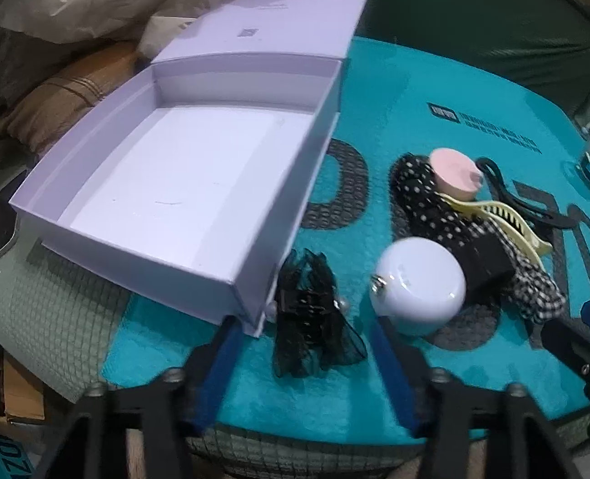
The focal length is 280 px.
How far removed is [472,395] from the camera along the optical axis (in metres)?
0.058

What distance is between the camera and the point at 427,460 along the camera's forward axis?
0.042 meters

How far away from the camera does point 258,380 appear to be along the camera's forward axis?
0.465 feet

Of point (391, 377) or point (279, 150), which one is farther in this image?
point (279, 150)

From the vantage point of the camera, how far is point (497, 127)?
11.56 inches

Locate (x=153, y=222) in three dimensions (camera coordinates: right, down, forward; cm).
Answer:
(-10.5, -1.4, 18.8)

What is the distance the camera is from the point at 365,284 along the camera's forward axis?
0.583 feet

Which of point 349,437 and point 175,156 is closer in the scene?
point 349,437

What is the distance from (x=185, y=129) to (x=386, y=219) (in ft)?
0.687

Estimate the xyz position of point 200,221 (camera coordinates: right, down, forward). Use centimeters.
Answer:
(-6.6, -1.3, 18.7)

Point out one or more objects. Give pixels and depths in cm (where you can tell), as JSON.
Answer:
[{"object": "black lace hair bow", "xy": [312, 318]}, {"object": "white round case", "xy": [417, 291]}, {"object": "open lilac box", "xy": [171, 195], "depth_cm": 20.2}]

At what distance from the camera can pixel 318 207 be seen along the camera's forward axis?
8.52 inches

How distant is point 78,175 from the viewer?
20.7cm

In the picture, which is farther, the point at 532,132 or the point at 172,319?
the point at 532,132

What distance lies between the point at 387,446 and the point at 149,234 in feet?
0.677

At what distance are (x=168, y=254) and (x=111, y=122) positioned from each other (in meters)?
0.179

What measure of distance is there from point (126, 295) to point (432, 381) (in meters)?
0.187

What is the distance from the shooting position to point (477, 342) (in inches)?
5.65
